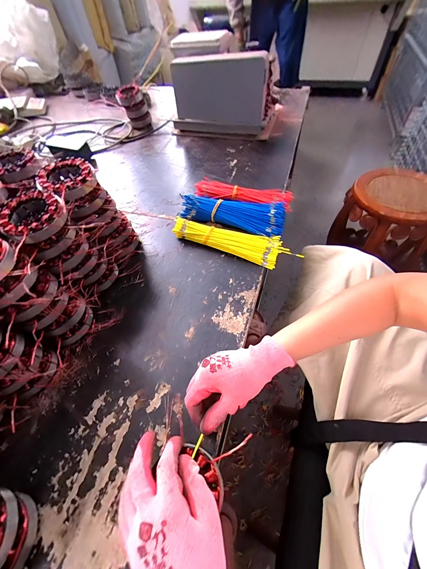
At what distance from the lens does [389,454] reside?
1.095 feet

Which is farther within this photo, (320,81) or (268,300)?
(320,81)

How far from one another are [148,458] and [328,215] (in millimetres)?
1213

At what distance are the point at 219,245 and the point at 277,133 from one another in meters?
0.528

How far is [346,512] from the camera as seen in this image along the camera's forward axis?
1.117 feet

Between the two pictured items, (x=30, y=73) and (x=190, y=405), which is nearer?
(x=190, y=405)

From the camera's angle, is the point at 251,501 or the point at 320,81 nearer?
the point at 251,501

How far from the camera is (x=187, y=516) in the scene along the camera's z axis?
0.212 metres

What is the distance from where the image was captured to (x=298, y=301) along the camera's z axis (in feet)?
1.877

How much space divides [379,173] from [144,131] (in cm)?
88.8

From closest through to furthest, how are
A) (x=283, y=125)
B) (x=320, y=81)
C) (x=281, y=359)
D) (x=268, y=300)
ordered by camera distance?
(x=281, y=359) → (x=283, y=125) → (x=268, y=300) → (x=320, y=81)

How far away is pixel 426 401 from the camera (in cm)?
37.5

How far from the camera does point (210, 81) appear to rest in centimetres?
81.8

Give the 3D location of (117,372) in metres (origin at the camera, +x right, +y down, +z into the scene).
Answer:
(-0.156, 0.143, 0.391)

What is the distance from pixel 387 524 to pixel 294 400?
55.2 centimetres

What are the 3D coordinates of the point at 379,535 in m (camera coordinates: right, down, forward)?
(0.202, 0.306, 0.292)

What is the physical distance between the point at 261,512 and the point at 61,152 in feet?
4.085

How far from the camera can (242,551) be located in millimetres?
636

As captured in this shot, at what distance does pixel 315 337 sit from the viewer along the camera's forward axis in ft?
1.002

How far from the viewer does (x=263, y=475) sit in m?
0.726

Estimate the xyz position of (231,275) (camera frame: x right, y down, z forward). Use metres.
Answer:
(0.037, -0.019, 0.480)

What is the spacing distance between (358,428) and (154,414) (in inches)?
12.35

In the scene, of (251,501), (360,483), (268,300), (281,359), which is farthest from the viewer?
(268,300)
